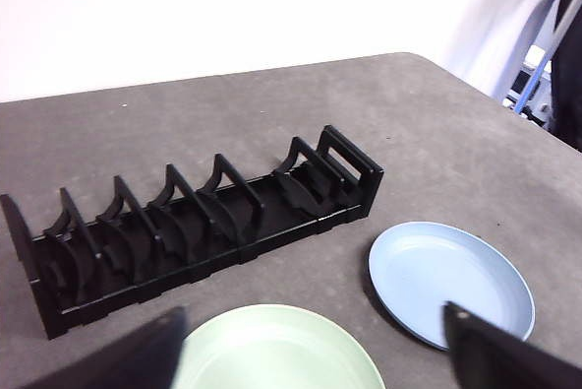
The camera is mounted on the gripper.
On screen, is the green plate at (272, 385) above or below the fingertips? Below
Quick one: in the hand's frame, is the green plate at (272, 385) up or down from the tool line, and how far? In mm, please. 208 mm down
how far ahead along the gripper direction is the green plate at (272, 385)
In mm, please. 220 mm
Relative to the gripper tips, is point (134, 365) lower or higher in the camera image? Lower
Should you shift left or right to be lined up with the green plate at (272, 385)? Left
